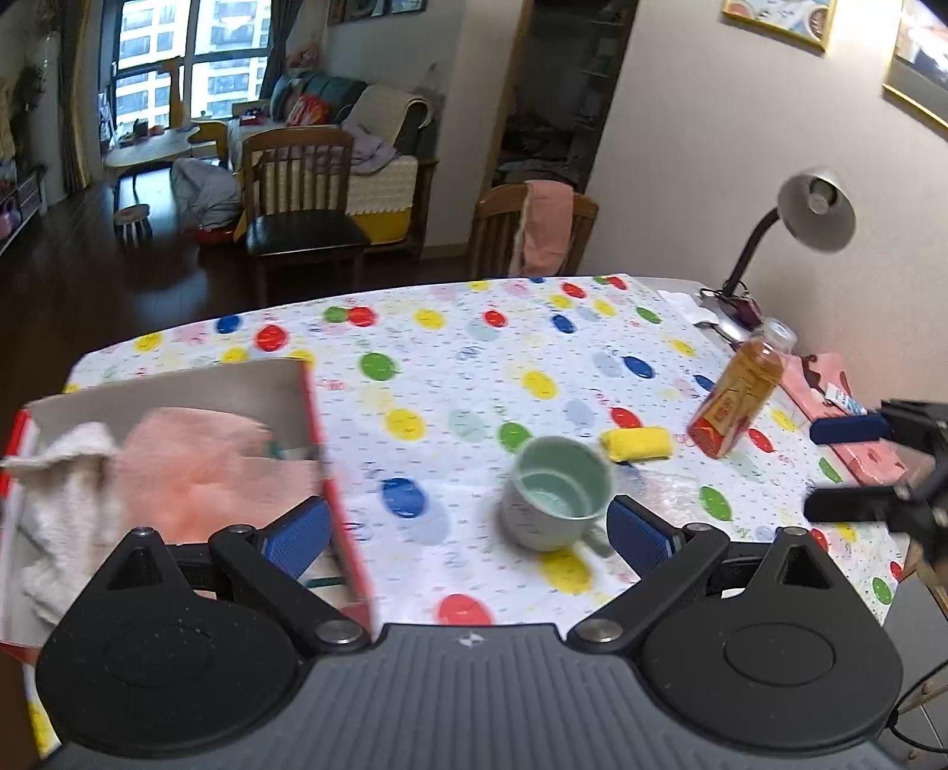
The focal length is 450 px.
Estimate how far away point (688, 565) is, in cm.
7.3
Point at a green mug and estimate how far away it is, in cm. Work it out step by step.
Pixel: (557, 492)
Edge pixels: (535, 552), (576, 440)
Span in the image = √((576 − 535)² + (552 − 440)²) = 119 px
Actual span ≈ 10.2 cm
Depth = focal length × actual span ÷ span in the image = 450 × 10.2 ÷ 119 = 38.6 cm
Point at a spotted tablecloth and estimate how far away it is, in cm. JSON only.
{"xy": [474, 368], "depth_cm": 53.6}
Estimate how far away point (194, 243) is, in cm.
210.7
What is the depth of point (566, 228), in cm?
119.9
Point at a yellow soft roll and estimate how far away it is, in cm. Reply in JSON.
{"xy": [637, 445], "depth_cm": 46.1}
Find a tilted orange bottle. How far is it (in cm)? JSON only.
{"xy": [741, 397], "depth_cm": 44.0}
